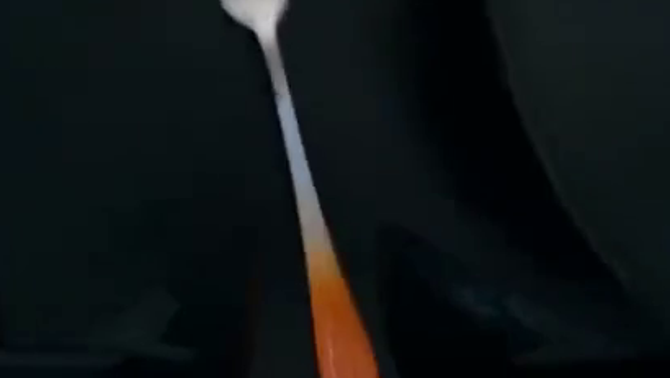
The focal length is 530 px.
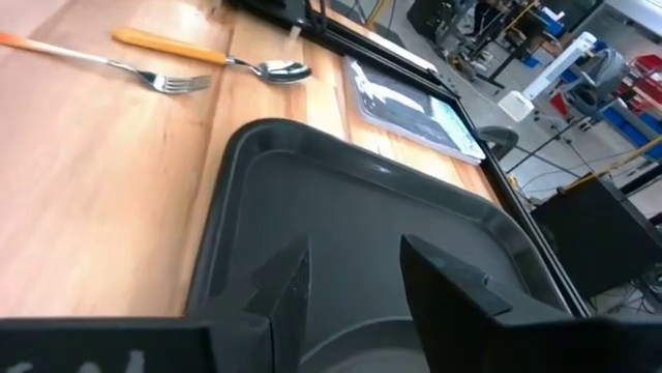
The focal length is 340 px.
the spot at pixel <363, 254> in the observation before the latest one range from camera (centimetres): 17.7
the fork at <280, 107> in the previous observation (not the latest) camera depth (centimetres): 16.5
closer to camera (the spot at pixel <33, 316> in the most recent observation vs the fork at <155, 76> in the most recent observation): spot at pixel <33, 316> in the most recent observation
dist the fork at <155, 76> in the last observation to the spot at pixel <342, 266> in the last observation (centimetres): 22.1
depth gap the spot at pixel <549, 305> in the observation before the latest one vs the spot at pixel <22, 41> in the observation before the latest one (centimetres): 4.6
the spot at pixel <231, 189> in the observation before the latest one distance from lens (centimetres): 16.6
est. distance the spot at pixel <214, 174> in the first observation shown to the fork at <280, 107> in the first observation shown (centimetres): 2.9
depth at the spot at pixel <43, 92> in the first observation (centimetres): 15.0
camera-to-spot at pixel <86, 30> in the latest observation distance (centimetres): 27.6
